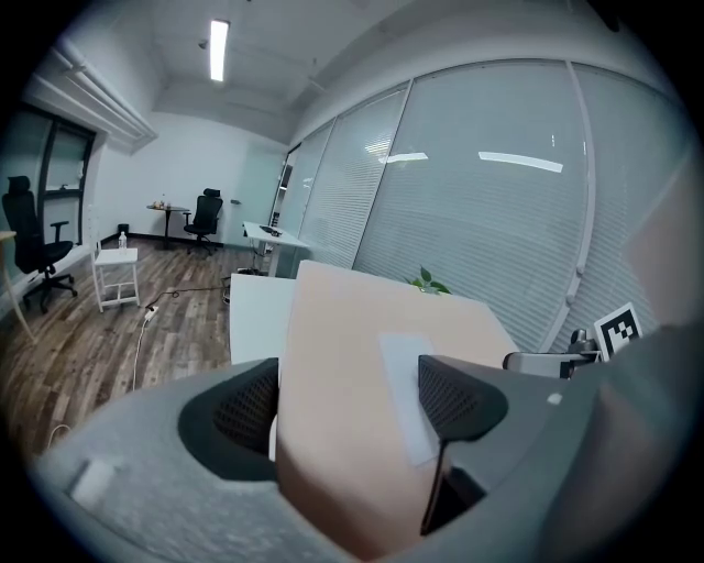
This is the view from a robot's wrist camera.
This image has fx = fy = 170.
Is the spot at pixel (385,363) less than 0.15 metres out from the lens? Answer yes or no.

yes

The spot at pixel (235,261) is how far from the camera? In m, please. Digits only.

2.67

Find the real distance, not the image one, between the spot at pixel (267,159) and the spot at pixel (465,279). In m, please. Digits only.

4.15

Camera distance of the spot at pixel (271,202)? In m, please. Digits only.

3.37

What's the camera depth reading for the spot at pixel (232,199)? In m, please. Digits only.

2.86

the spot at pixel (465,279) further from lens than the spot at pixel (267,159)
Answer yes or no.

no

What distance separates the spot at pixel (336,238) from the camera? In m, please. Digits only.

1.34

